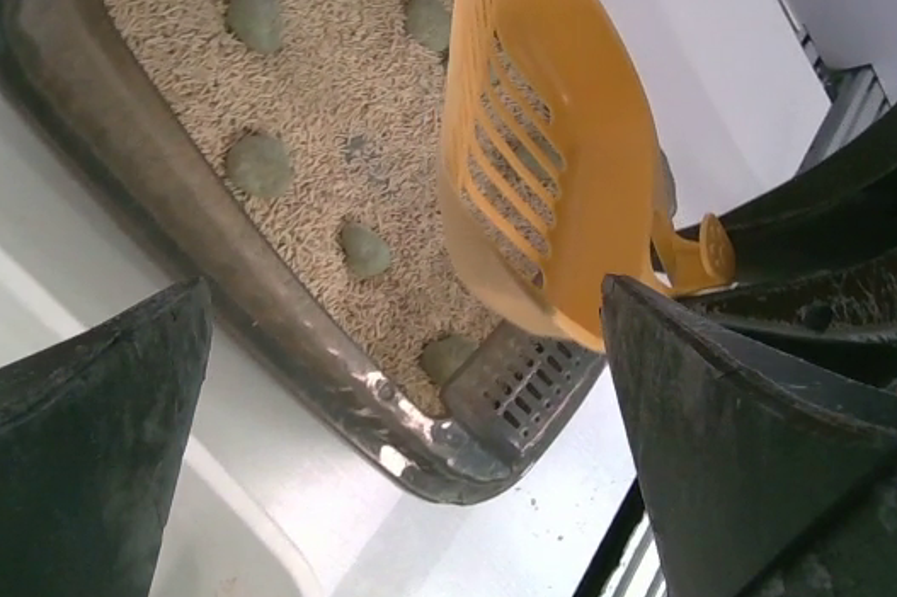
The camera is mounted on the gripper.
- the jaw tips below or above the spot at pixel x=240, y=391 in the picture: above
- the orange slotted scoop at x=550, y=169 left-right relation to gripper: right
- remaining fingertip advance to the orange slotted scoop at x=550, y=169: 66mm
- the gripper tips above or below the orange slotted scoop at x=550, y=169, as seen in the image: below
